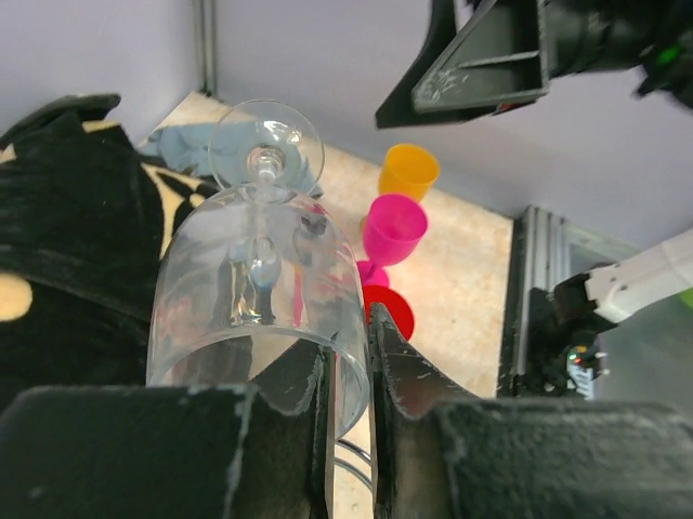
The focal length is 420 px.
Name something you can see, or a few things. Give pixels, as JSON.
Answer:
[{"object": "glass wall", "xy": [261, 292]}]

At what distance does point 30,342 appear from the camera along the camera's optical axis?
13.38 inches

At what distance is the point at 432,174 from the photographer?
2.102 feet

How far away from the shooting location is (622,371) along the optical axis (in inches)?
28.07

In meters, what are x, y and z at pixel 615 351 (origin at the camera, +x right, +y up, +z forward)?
(0.462, -0.161, 0.734)

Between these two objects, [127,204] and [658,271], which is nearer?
[127,204]

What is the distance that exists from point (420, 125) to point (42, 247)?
1.146 feet

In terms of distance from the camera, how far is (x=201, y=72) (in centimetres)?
85.7

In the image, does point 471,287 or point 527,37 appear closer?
point 527,37

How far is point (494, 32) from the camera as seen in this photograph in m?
0.250

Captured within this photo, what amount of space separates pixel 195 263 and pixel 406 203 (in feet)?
1.586

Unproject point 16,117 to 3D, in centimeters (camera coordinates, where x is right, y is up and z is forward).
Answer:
(-39.8, 17.0, 49.7)

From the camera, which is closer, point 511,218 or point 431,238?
point 431,238

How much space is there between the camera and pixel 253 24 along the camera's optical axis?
76.5 cm

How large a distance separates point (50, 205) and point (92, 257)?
77 mm

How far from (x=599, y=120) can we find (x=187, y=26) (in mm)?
742

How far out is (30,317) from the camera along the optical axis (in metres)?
0.348

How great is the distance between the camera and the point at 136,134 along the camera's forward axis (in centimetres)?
73.8
